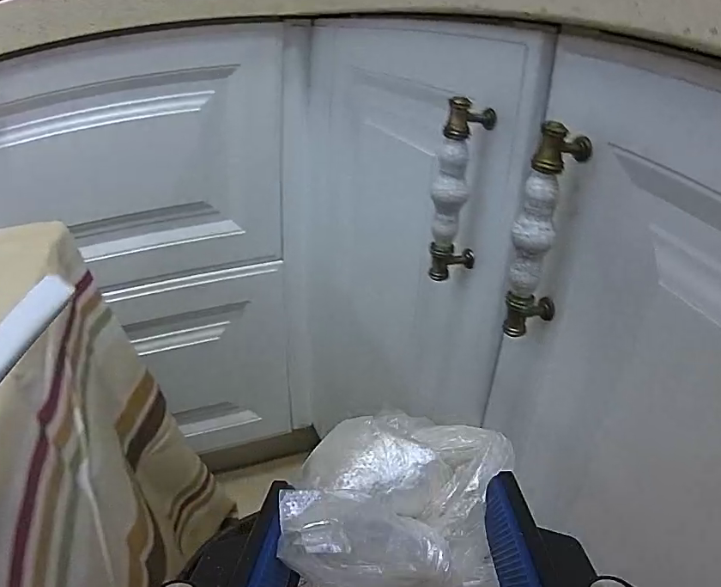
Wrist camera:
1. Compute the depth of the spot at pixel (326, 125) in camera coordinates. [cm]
roughly 57.2 cm
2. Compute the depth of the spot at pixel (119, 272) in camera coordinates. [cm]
roughly 61.7 cm
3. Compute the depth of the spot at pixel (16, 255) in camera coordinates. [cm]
roughly 34.5 cm
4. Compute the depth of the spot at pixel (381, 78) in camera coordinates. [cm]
roughly 43.0 cm
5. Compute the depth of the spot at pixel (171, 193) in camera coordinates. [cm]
roughly 59.9 cm
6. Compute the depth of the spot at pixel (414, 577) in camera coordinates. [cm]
roughly 10.4 cm
